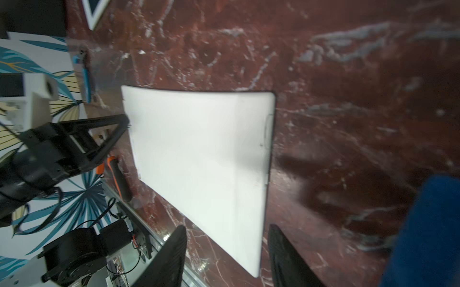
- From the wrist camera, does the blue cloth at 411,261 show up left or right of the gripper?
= right
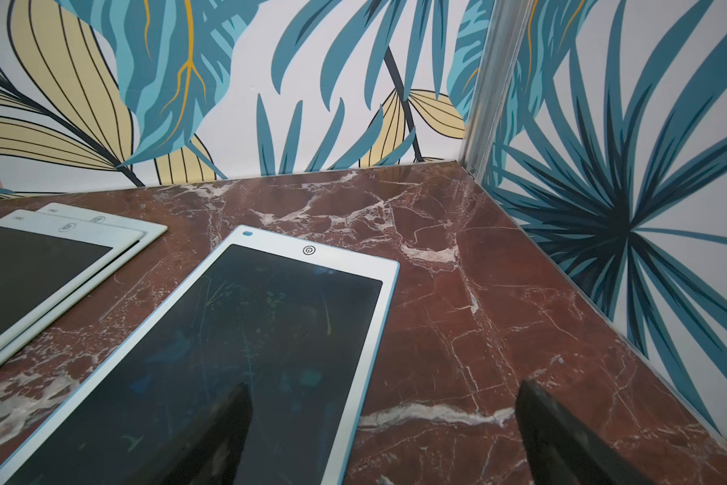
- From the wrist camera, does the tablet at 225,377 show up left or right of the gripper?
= left
